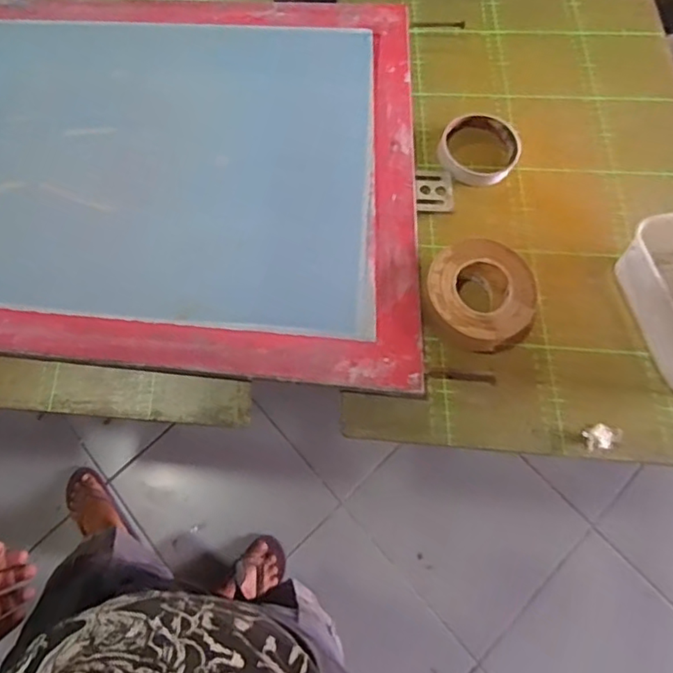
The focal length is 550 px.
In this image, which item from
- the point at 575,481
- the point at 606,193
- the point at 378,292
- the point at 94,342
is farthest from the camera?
the point at 575,481

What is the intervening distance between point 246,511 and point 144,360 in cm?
94.3

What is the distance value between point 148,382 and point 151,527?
940 millimetres

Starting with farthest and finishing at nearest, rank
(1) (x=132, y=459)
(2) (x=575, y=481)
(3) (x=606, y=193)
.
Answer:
(2) (x=575, y=481) → (1) (x=132, y=459) → (3) (x=606, y=193)

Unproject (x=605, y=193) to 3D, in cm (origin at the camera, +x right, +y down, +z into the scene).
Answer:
(28.5, -16.7, 67.2)

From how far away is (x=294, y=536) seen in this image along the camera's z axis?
1.401 m

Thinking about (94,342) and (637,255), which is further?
(637,255)

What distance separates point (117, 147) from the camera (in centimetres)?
58.1

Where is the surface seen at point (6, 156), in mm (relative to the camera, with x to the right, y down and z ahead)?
(-377, -202, 541)

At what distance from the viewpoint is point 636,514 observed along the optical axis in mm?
1468

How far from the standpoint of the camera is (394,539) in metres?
1.450

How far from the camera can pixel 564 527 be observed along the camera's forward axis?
1.537m

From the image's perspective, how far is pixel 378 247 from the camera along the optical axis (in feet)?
1.908

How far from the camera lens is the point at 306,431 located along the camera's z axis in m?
1.434

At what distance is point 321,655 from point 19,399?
1.241 ft

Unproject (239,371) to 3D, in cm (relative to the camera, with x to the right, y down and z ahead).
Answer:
(-9.7, 3.1, 53.1)

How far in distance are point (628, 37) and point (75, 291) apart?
743 millimetres

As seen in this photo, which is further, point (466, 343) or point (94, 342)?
point (466, 343)

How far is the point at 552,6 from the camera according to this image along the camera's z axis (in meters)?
0.730

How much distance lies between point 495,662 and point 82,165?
4.483ft

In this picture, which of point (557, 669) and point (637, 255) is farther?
point (557, 669)

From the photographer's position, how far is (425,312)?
60.6 centimetres

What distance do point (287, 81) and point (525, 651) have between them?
1.318 meters
